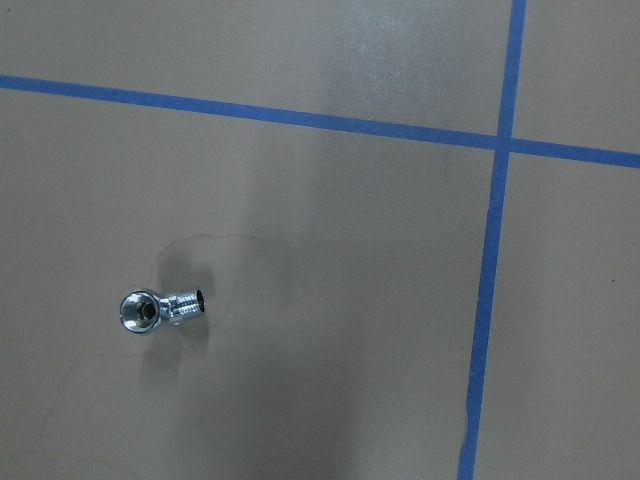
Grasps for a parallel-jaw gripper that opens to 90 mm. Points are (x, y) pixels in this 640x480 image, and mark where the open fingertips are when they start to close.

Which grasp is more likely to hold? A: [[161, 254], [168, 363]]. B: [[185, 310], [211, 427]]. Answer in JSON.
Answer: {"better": "A", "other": "finger_hits_object"}

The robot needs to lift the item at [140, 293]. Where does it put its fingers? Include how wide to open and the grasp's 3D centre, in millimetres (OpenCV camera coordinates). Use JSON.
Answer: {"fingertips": [[165, 269], [179, 343]], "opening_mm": 48, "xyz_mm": [-94, 43, 292]}

